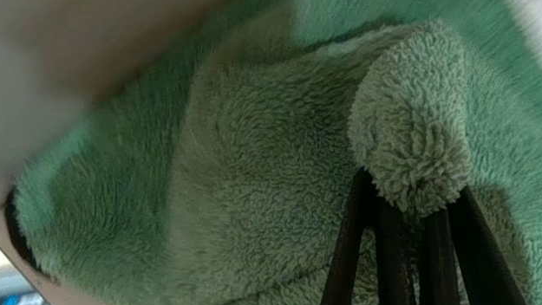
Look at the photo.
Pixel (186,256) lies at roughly 15.0 cm from the camera.
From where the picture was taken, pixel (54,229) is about 17.2 cm away.
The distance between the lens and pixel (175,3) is 15.6 cm.
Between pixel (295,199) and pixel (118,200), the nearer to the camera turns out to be pixel (295,199).
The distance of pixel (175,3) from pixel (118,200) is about 5.8 cm.
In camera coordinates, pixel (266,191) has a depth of 14.4 cm.
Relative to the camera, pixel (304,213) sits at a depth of 13.9 cm.
